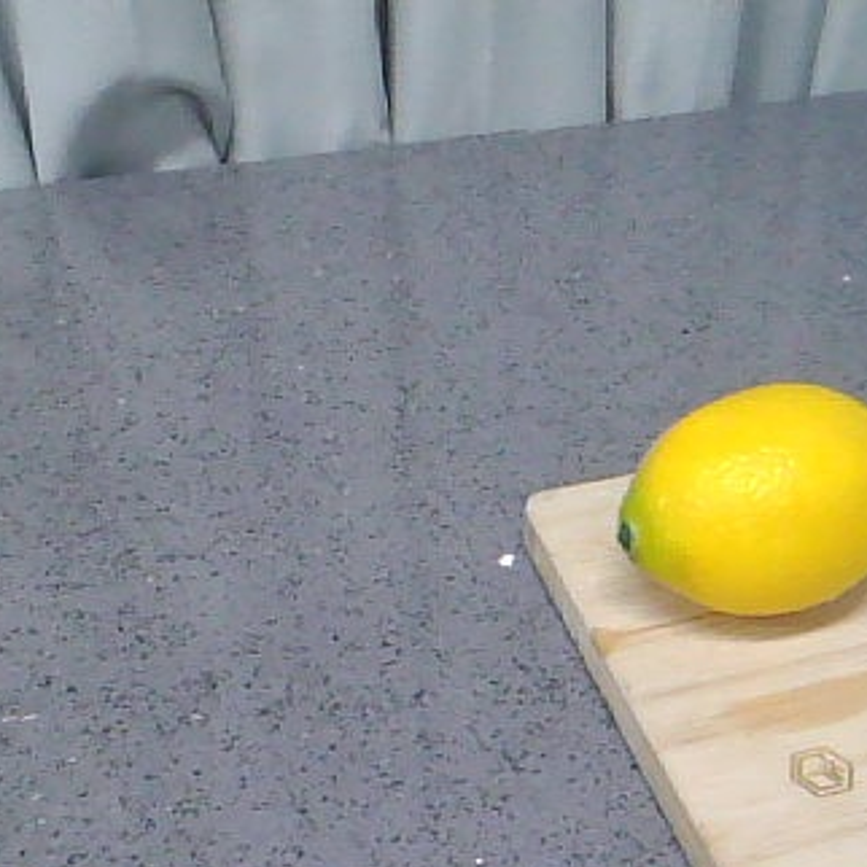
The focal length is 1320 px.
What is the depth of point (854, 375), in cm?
53.5
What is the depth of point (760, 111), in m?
0.722
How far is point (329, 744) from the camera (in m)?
0.389
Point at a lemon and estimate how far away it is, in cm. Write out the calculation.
Position in the image: (768, 499)
Opposite edges: (717, 606), (825, 389)
Size in pixels = √((825 − 717)² + (606 − 389)²) = 242 px
Real size ≈ 6.9 cm
Distance from the camera = focal length × real size / size in pixels = 1320 × 6.9 / 242 = 37.6 cm
